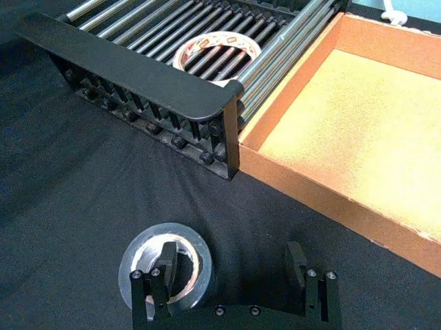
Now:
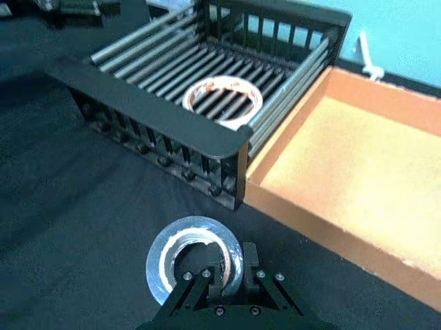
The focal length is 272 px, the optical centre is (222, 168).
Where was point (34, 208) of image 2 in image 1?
[20, 183]
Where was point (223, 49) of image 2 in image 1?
[221, 2]
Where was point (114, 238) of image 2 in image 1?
[102, 212]
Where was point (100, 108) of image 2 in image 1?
[84, 74]
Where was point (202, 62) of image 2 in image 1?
[198, 17]
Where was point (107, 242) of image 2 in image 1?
[94, 216]
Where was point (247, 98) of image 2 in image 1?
[246, 55]
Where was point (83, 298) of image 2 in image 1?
[70, 275]
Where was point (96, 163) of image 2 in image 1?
[83, 134]
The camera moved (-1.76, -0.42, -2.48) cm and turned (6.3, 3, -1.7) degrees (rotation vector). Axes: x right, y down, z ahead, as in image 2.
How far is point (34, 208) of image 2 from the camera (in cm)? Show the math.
Match in image 1: (20, 183)
Lens distortion: small
With the camera's turn undone = (20, 183) rotated by (-6.3, -3, 1.7) degrees = (-6, 208)
Disparity in x = -6 - 34 = -40 px
Pixels from centre = -6 - 222 = -228 px
Depth = (focal length × move right - pixels from centre × move ahead) / disparity = (272 × (-1.76) - (-228) × (-2.48)) / (-40) = (-478.72 - 565.44) / (-40) = -1044.16 / (-40) = 26.1 cm
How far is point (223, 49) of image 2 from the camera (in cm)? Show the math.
Match in image 1: (221, 2)
Lens distortion: small
With the camera's turn undone = (221, 2) rotated by (-6.3, -3, 1.7) degrees = (211, 40)
Disparity in x = 211 - 223 = -12 px
Pixels from centre = 211 - 222 = -11 px
Depth = (focal length × move right - pixels from centre × move ahead) / disparity = (272 × (-1.76) - (-11) × (-2.48)) / (-12) = (-478.72 - 27.28) / (-12) = -506 / (-12) = 42.2 cm
